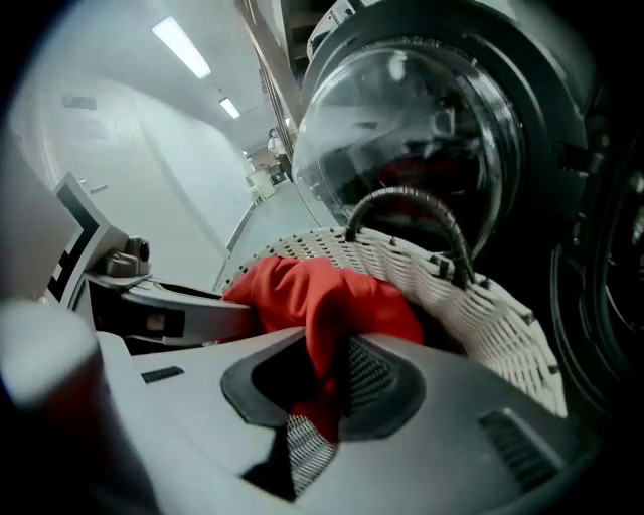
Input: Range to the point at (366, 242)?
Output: Close to 181 mm.
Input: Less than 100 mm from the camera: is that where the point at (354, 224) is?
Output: no
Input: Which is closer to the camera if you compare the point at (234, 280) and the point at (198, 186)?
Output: The point at (234, 280), I think.
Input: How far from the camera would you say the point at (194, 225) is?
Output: Somewhere near 1116 mm.
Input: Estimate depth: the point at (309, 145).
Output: About 194 mm.
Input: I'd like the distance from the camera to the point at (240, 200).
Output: 2531 mm or so.
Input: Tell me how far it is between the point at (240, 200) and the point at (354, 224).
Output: About 3042 mm.
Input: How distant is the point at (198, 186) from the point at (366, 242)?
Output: Close to 2065 mm.
